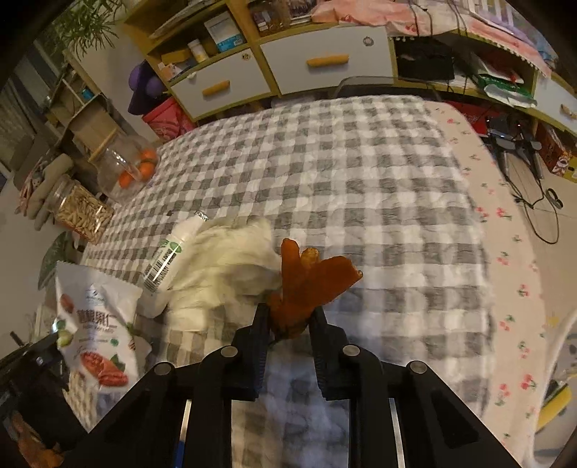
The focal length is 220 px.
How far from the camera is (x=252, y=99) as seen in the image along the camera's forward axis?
0.63m

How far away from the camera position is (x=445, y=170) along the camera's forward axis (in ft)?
0.53

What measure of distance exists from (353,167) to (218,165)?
0.576 ft

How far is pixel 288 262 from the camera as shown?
0.11 m

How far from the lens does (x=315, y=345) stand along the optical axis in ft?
0.29

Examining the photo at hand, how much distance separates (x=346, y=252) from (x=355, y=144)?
5.02 inches

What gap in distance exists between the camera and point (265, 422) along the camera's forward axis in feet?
0.40

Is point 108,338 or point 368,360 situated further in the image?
point 108,338

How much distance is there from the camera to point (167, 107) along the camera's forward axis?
68.3 centimetres

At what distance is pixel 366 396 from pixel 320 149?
0.750ft

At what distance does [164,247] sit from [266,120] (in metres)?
0.23

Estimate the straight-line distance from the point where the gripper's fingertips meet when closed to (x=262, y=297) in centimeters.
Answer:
2.8

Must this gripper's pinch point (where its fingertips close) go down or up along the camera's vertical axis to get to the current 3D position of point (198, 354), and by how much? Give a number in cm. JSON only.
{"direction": "down", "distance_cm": 4.9}

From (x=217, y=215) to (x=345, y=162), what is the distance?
0.465 ft

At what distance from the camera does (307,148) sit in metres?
0.23

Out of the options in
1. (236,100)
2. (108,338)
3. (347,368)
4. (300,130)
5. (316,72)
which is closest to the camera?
(347,368)

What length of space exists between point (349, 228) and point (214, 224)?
4.63 inches

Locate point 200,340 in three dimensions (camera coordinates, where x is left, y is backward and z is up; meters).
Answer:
(0.076, -0.168, -0.074)

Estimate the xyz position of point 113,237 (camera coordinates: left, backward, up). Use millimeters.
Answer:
(307, -299, 27)

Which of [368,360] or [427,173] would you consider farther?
[427,173]

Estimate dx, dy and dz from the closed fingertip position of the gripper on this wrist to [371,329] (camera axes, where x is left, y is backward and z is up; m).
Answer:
(-0.052, -0.002, -0.013)

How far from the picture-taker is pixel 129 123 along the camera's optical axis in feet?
3.32

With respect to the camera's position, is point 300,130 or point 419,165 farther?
point 300,130

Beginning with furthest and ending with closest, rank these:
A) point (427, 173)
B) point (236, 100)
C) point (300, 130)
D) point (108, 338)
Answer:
1. point (236, 100)
2. point (300, 130)
3. point (427, 173)
4. point (108, 338)

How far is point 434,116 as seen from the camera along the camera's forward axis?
198 mm

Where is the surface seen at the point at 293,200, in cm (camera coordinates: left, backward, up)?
(-0.3, -20.1, 4.9)

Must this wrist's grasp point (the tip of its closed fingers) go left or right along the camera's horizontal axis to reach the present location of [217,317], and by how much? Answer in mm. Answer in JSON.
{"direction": "left", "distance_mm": 60}
